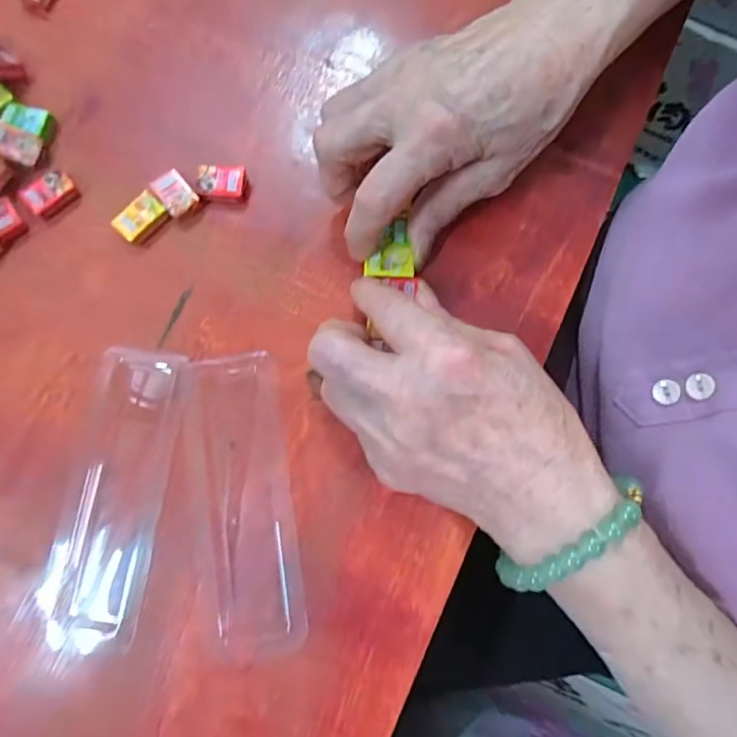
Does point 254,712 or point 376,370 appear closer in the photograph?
point 376,370

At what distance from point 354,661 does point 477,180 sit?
0.752 ft

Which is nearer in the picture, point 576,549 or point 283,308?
point 576,549

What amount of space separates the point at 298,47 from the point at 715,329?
0.872ft

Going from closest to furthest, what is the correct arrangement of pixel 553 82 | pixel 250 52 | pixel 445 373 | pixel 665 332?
pixel 445 373
pixel 553 82
pixel 665 332
pixel 250 52

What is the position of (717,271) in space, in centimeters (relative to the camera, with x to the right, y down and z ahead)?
(15.7, -4.4, 23.3)

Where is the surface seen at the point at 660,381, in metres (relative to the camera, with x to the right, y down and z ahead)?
(0.145, 0.006, 0.258)

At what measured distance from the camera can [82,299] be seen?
0.27 metres

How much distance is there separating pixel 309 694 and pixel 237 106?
30.1 centimetres

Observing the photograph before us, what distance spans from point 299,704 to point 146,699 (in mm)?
69

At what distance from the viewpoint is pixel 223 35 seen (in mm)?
298

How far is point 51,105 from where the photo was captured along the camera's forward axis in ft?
0.95

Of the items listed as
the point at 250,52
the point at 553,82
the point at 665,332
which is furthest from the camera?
the point at 250,52

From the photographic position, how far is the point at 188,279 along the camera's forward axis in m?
0.27

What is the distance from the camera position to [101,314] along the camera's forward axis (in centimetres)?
26.8

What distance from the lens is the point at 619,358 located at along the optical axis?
271 mm

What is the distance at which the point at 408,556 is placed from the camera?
24.6 cm

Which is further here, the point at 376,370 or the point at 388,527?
the point at 388,527

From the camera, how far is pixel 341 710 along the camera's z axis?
0.763 ft

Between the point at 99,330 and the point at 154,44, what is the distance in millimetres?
171

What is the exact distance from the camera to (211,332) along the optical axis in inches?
10.37

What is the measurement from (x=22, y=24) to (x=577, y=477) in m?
0.38

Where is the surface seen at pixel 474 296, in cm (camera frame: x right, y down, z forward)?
(5.6, -3.8, 27.3)
